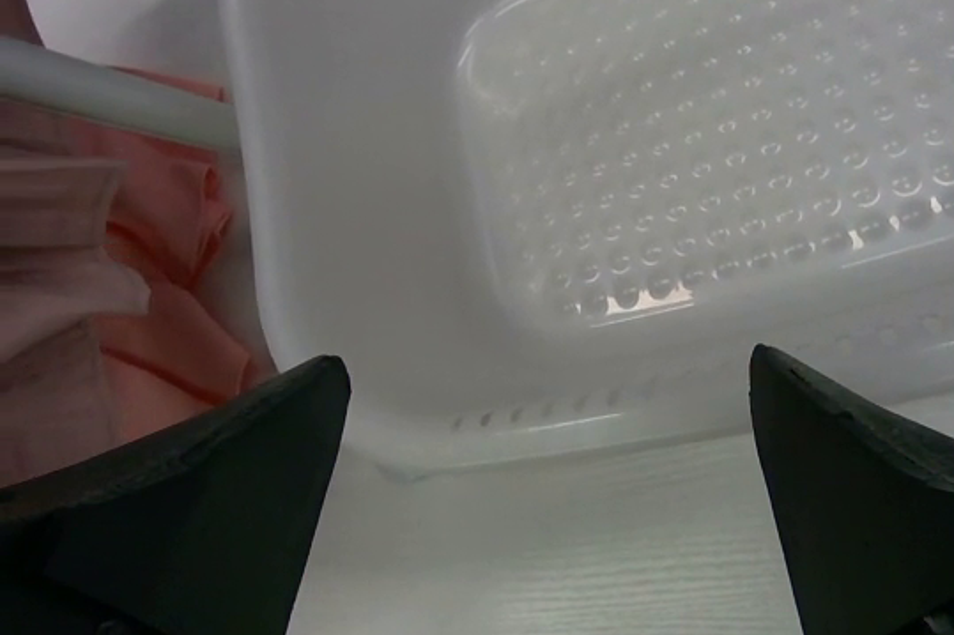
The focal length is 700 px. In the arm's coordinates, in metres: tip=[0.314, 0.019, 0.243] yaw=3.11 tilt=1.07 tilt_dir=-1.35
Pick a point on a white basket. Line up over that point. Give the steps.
White basket: at (346, 184)
Going straight down, the gripper lands at: (657, 370)
Gap right in the image ~ -0.162 m
Gap up in the image ~ 0.090 m
Image right, in the arm's axes = (cos(yaw), sin(yaw)) = (cos(3.11), sin(3.11)) = (-1.000, 0.032)
Image up, in the arm's axes = (-sin(yaw), cos(yaw)) = (-0.032, -1.000)
Move = gap right * image right + gap up * image up = -0.162 * (-1.000, 0.032) + 0.090 * (-0.032, -1.000) = (0.159, -0.095) m
Goal = tip + move = (0.314, 0.019) + (0.159, -0.095) = (0.473, -0.076) m
Length of the move = sqrt(0.159**2 + (-0.095)**2) = 0.185 m
Lined up to begin with (within 0.02 m)? 0.185 >= 0.02, so no
